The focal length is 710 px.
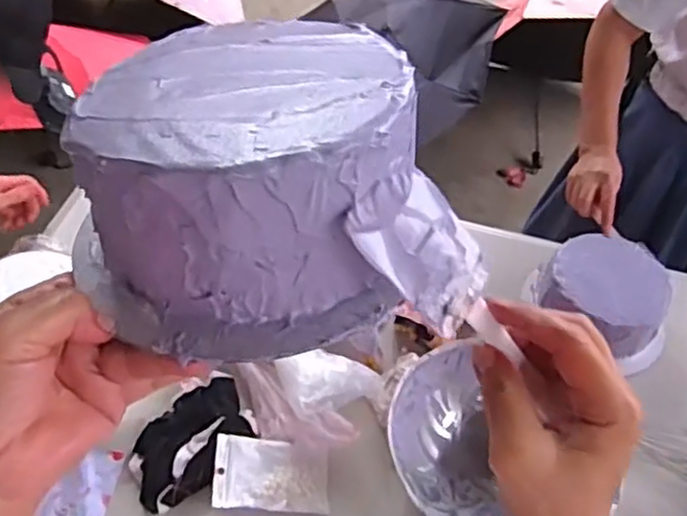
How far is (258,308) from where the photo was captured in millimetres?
321

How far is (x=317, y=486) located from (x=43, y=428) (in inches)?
20.89

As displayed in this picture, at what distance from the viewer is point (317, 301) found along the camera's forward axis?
32.8cm

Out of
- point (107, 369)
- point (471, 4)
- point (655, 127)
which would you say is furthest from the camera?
point (471, 4)

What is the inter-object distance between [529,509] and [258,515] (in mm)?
488

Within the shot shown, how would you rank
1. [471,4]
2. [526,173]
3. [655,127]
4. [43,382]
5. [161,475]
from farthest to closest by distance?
[526,173]
[471,4]
[655,127]
[161,475]
[43,382]

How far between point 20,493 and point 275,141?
0.190 metres

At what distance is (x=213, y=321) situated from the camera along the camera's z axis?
32.7cm

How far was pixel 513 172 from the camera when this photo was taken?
2522 mm

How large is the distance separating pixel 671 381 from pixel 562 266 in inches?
8.07

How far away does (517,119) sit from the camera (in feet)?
8.655

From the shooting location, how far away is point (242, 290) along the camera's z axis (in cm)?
31.3

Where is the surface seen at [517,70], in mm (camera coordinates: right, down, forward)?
(657, -709, 2690)

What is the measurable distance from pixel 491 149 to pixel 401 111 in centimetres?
238.7

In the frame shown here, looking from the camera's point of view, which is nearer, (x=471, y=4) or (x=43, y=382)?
(x=43, y=382)

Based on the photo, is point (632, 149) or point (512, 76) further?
point (512, 76)

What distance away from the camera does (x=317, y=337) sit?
1.042ft

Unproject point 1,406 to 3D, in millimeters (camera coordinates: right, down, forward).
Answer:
(-144, 62, 298)

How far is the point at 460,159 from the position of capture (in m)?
2.520

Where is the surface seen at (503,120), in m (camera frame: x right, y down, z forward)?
(0.599, -0.513, 2.659)

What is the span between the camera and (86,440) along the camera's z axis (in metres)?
0.330

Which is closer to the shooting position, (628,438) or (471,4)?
(628,438)

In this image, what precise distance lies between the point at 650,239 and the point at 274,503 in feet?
3.111
